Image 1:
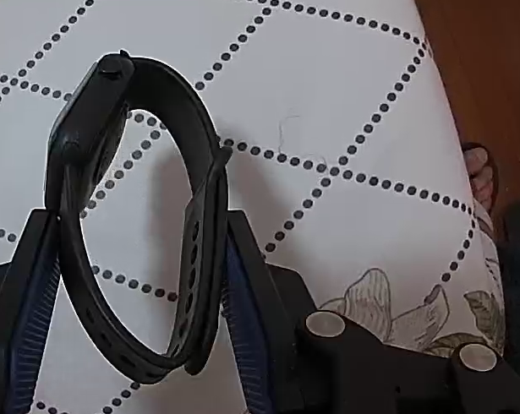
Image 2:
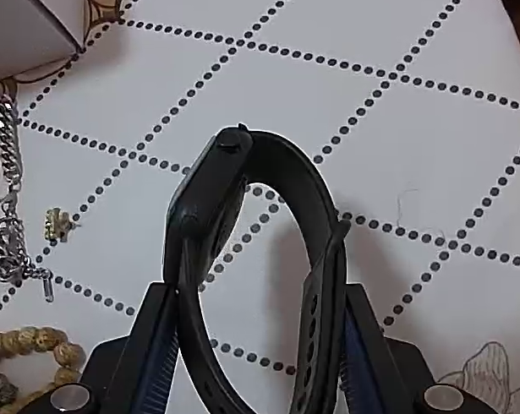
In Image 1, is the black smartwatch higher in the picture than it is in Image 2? yes
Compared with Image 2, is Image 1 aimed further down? yes
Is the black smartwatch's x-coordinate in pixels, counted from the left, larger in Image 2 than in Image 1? yes
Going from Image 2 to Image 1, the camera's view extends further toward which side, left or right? right
